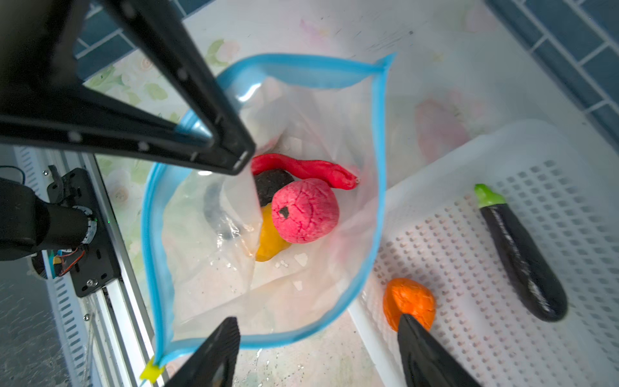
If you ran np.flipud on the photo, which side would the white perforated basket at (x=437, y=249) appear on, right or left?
right
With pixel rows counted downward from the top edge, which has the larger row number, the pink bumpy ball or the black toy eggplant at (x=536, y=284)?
the black toy eggplant
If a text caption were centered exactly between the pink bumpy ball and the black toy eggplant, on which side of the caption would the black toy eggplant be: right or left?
right
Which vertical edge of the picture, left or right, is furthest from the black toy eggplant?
left
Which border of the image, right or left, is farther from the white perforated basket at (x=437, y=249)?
left
